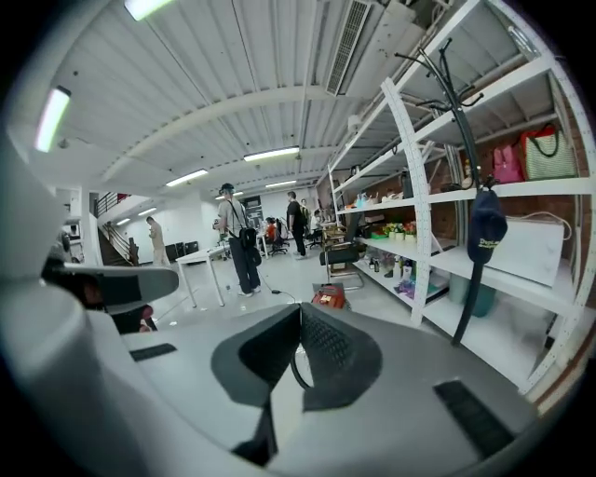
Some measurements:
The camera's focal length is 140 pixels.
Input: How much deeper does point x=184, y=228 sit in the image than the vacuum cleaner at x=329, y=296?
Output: 12.8 feet
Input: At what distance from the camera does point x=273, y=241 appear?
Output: 14.5 feet
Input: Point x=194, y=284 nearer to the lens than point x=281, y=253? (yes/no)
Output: Yes
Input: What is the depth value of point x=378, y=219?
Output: 7.0 feet
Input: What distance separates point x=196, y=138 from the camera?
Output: 6.9 feet
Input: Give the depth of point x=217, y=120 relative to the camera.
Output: 6.1 feet
